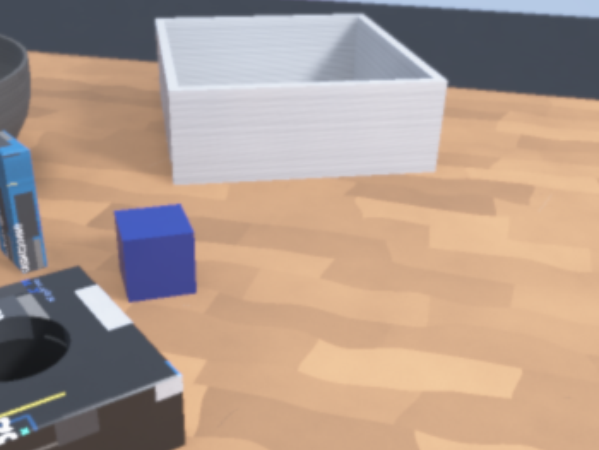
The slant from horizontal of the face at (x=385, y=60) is 90°.
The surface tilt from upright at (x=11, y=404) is 90°.
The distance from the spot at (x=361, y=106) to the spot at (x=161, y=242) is 15 centimeters.
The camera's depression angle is 26°.
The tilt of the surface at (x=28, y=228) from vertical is 0°.
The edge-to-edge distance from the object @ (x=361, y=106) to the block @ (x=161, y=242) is 8 centimeters.
